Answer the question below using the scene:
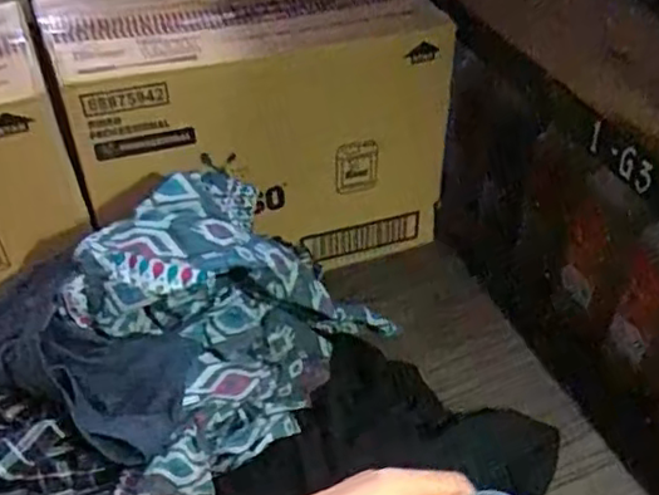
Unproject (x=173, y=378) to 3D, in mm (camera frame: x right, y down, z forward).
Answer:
(-134, 114, 641)

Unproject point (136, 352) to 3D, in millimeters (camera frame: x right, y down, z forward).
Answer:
(-168, 92, 651)

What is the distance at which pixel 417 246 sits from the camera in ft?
3.123

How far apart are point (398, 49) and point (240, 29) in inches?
6.22

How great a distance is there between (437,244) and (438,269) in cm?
5.5

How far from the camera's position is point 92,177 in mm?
748

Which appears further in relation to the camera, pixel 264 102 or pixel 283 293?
pixel 264 102

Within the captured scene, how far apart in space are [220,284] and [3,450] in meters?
0.225

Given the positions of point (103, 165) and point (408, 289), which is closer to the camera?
point (103, 165)

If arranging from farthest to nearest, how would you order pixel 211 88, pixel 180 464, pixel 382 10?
pixel 382 10 → pixel 211 88 → pixel 180 464

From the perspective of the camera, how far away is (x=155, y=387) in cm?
64.7

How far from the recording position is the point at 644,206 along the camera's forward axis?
906 mm

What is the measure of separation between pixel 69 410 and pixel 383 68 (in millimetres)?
446

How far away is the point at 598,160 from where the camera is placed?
932 millimetres

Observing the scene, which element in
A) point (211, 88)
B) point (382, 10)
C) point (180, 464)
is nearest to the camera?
point (180, 464)

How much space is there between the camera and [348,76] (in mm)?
765

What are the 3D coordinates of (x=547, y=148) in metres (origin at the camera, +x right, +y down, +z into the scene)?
(0.278, -0.125, 0.943)

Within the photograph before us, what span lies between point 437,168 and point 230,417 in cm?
39.4

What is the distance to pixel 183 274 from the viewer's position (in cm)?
62.0

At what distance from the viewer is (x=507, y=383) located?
772mm

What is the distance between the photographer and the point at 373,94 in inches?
31.16

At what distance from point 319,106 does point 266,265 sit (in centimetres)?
20.7
